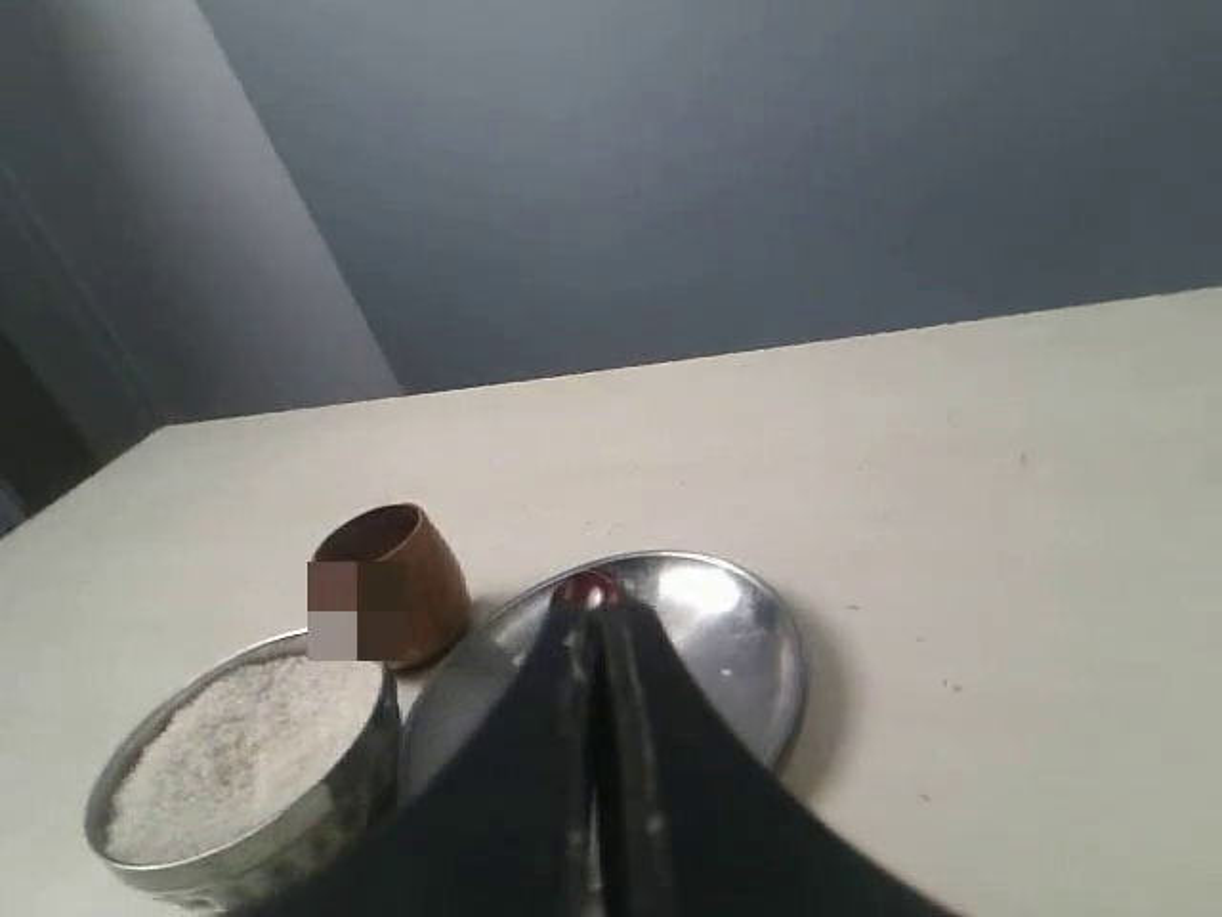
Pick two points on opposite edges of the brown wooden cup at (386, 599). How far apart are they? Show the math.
Actual size ≈ 9.3 cm
Endpoints: (347, 521), (418, 663)
Apparent size = √((418 - 347)² + (663 - 521)²) = 159 px
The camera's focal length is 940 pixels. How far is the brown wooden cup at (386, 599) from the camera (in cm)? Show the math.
Depth = focal length · actual size / apparent size = 940 · 9.3 / 159 = 55.0 cm
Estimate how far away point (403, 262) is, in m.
1.139
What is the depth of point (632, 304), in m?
1.034
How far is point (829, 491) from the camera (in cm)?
55.9
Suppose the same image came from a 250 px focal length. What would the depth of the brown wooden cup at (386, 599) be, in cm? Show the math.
Depth = focal length · actual size / apparent size = 250 · 9.3 / 159 = 14.6 cm
